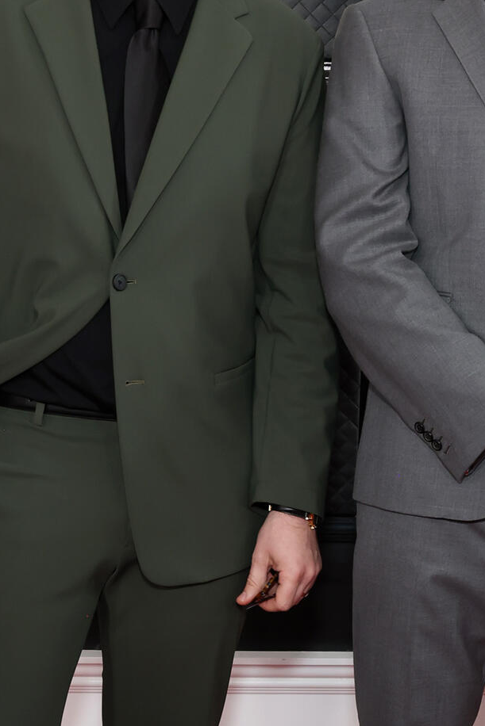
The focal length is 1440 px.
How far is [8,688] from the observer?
2.07 meters

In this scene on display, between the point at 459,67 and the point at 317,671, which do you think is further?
the point at 317,671

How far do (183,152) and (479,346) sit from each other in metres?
0.51

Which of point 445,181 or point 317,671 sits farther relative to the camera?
point 317,671

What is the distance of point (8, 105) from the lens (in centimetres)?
212

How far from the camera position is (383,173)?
2.09 meters

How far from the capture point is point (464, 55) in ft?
6.86

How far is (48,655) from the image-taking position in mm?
2093

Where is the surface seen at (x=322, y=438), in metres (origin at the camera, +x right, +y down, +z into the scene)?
(0.12, 0.12, 2.22)

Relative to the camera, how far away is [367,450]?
2161 mm

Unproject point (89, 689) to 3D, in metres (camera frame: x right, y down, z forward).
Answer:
(-0.31, 0.65, 2.84)

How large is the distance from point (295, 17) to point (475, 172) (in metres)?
0.43

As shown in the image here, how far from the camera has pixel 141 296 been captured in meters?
2.09

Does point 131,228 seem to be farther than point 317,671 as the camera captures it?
No

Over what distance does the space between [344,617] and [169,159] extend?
116 centimetres

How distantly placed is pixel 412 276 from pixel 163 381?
1.28 ft

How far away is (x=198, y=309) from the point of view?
2.14m

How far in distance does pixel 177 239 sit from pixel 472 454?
0.53 metres

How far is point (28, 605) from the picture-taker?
6.82 feet

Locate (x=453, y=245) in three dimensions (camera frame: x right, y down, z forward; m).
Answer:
(0.31, -0.17, 2.09)

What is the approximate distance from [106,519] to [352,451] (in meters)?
0.85
